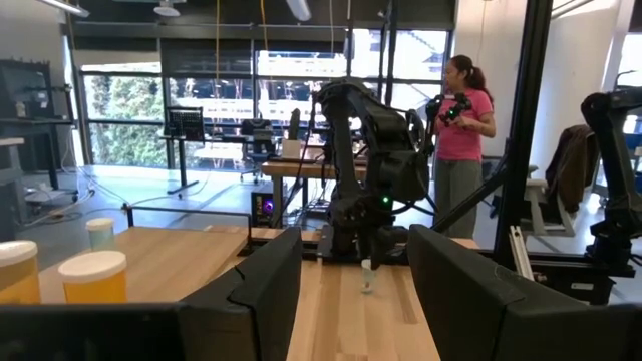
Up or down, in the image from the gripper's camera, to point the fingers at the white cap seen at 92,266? Down.
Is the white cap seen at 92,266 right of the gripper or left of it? Left.
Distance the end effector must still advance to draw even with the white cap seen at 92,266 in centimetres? 12 centimetres.
